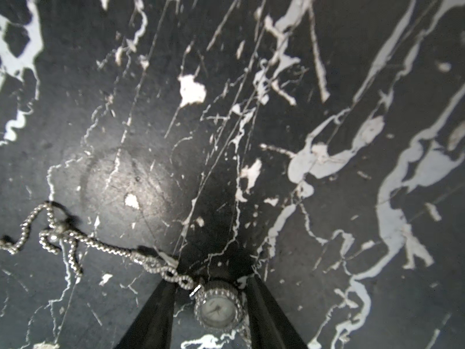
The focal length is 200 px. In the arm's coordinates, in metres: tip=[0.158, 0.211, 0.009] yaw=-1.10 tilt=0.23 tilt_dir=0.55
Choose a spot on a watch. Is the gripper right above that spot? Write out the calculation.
Watch: pixel (218, 308)
Where the gripper would land: (214, 287)
Error right in the image: about 0.003 m
Error up in the image: about -0.008 m
Image right, in the arm's axes = (cos(yaw), sin(yaw)) = (cos(-1.10), sin(-1.10)) = (0.454, -0.891)
Image up, in the arm's axes = (-sin(yaw), cos(yaw)) = (0.891, 0.454)
Move = error right * image right + error up * image up = 0.003 * (0.454, -0.891) + (-0.008) * (0.891, 0.454) = (-0.006, -0.006) m
Target = tip + move = (0.158, 0.211) + (-0.006, -0.006) = (0.152, 0.205) m
Distance to move = sqrt((-0.006)^2 + (-0.006)^2) = 0.008 m
Lined up (within 0.02 m)? 0.008 < 0.02, so yes
